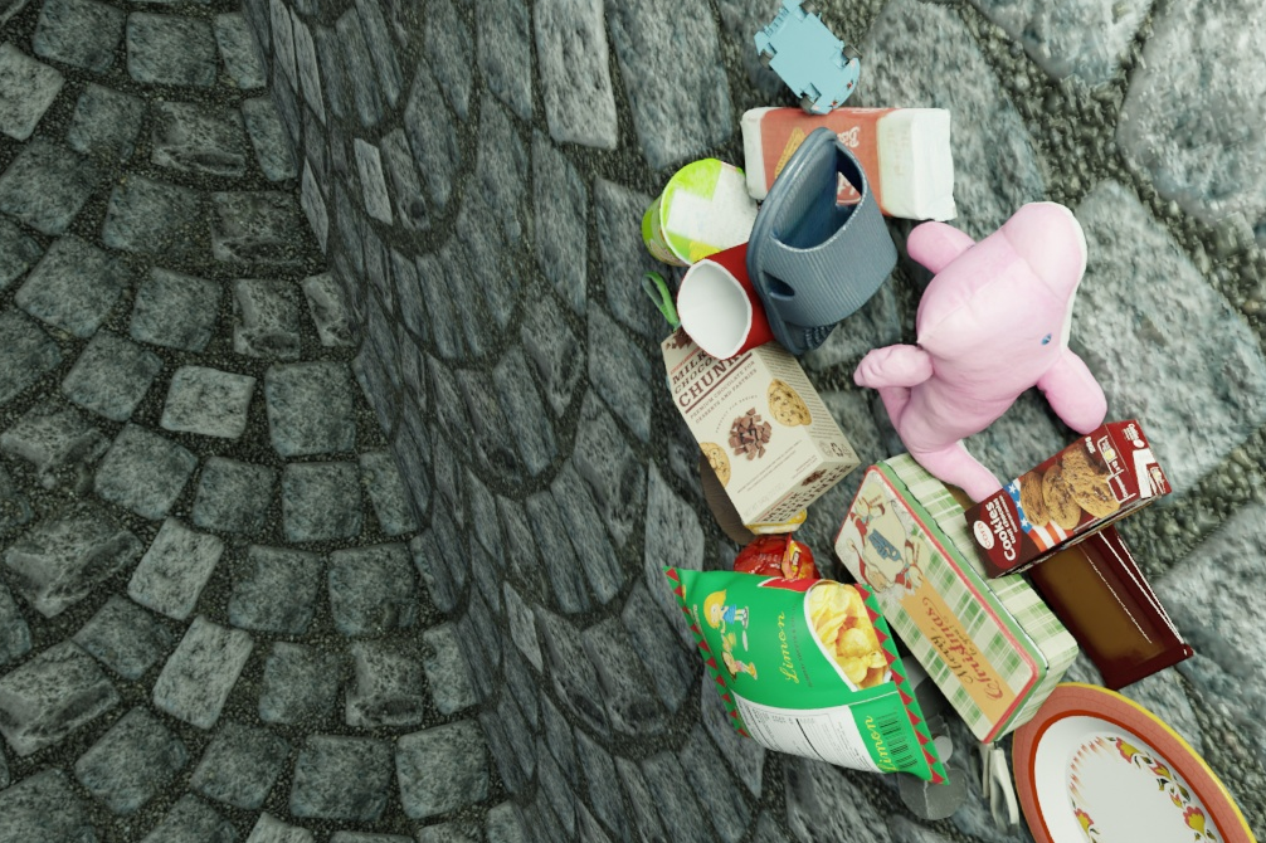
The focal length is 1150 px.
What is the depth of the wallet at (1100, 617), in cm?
79.6
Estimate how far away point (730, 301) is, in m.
0.93
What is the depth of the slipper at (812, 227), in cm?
85.1
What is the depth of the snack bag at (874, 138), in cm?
88.6
